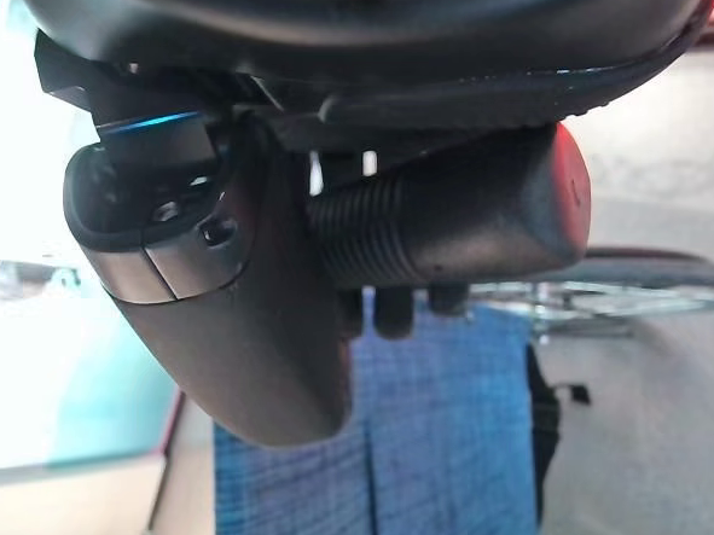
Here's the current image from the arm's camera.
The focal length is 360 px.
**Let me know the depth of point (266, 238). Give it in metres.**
Point (266, 238) sits about 0.063 m away.

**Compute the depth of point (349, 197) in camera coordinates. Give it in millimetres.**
It's about 78 mm away.

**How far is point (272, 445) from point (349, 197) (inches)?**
About 2.4 in, straight-line.

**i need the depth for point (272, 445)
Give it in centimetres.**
Around 8.7 cm.

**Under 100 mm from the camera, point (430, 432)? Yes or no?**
no

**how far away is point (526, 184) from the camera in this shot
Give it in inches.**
About 2.5 in.

